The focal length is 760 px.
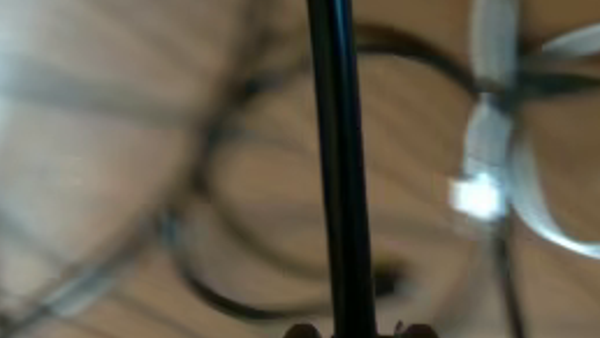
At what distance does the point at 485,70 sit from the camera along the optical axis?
24.0 centimetres

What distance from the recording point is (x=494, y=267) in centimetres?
29.0

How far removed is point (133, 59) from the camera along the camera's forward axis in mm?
208

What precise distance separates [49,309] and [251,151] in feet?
0.26

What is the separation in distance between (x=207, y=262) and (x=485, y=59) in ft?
0.37

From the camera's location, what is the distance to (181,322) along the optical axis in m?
0.26

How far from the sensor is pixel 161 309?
0.842ft

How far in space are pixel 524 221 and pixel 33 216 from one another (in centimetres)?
17.1

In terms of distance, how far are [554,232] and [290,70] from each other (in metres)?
0.13

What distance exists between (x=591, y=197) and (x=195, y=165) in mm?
154

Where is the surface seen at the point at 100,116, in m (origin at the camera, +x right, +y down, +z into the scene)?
(-0.055, -0.015, 0.215)

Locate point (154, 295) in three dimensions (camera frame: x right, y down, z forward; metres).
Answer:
(-0.046, 0.040, 0.253)

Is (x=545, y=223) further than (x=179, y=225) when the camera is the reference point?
Yes

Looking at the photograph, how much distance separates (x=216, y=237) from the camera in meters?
0.25

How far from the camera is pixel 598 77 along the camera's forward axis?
0.25 meters

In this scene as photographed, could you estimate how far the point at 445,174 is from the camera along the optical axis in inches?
10.16

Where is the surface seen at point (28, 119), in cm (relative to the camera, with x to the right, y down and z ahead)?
(-7.3, -1.4, 21.0)

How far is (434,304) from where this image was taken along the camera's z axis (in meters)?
0.29

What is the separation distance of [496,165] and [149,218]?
0.390ft

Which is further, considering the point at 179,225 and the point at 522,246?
the point at 522,246

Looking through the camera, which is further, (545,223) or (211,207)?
(545,223)
